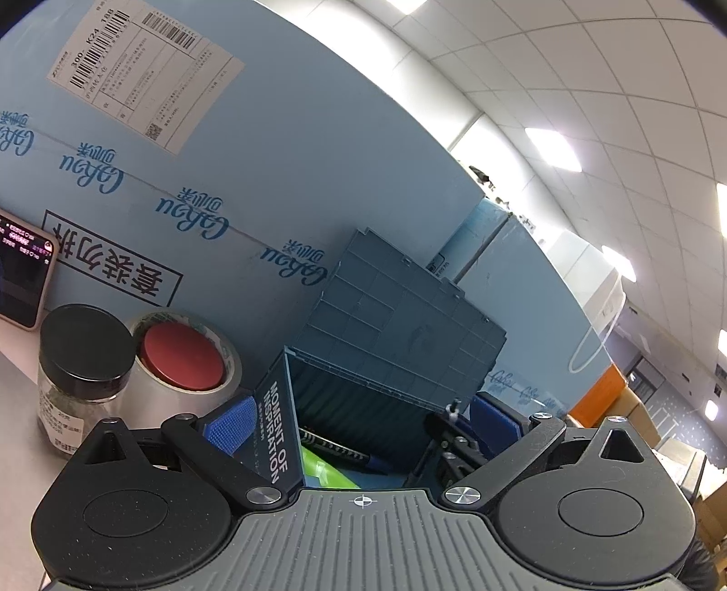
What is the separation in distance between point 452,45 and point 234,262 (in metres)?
3.57

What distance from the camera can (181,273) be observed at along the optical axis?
0.23 m

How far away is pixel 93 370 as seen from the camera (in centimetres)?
12.3

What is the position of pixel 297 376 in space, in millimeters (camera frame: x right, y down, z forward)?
(-49, 45, 244)

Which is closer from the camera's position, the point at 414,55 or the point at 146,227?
the point at 146,227

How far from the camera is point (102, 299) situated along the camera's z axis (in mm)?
210

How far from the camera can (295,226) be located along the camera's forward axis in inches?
9.39

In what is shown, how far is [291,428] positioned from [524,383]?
0.35 meters

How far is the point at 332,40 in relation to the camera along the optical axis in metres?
2.81

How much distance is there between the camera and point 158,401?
177 mm

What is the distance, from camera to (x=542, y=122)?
2.72 meters

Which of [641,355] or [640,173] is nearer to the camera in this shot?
[640,173]

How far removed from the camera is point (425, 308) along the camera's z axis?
0.27m

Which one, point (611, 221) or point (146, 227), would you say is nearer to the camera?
point (146, 227)

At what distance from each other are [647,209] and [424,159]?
3552 millimetres

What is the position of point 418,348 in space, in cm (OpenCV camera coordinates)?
(4.6, 2.9, 28.3)

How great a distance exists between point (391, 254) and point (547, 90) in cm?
310.3

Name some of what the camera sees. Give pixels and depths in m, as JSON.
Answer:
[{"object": "cardboard wall", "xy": [273, 159], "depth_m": 0.205}, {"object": "tape roll", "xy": [182, 359], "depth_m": 0.206}, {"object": "green packet", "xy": [325, 468], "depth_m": 0.252}, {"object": "pen", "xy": [346, 450], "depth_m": 0.293}]
